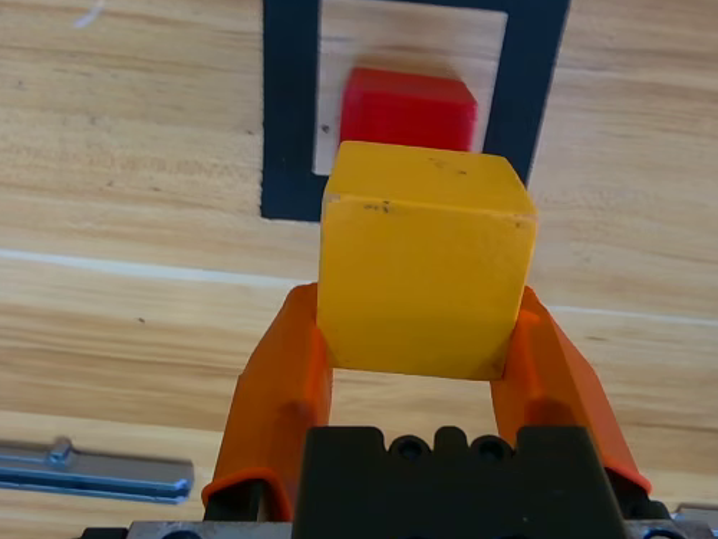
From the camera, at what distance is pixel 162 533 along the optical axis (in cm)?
8.0

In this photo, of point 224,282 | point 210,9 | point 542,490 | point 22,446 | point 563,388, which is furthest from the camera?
point 22,446

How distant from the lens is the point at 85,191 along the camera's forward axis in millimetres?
227

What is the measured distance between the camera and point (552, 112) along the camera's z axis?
200mm

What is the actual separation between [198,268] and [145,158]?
49 mm

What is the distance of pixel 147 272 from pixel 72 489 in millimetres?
131

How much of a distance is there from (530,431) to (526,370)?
0.098 ft

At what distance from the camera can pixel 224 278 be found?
9.52 inches

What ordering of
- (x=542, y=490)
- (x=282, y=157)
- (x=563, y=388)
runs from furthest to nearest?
(x=282, y=157) → (x=563, y=388) → (x=542, y=490)

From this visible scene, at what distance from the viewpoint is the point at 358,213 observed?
0.111 metres

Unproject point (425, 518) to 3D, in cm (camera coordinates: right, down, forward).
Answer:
(0.8, 3.1, 6.9)

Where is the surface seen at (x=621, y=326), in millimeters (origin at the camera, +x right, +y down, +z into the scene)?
(115, 25, 241)

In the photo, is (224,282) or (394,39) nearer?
(394,39)

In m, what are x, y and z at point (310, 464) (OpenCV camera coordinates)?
(-0.006, 0.026, 0.076)

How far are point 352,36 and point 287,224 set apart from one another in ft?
0.249

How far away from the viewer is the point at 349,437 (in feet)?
0.264

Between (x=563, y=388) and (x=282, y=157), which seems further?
(x=282, y=157)

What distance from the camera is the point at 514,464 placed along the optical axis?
0.075 m

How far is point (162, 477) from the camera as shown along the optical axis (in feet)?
0.943

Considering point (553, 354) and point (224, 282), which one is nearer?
point (553, 354)

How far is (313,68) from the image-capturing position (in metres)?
0.199

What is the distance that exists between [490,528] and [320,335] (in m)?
0.064

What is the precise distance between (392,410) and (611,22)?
0.187 metres
